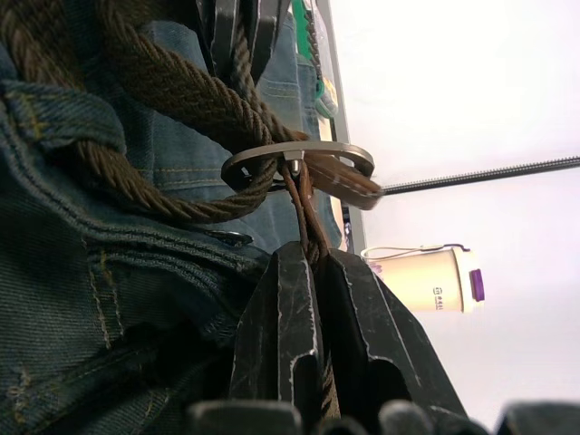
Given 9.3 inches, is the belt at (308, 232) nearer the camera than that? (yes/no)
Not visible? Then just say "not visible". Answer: yes
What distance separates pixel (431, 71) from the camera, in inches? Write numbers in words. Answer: twenty-nine inches
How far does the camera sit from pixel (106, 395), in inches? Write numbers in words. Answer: four inches
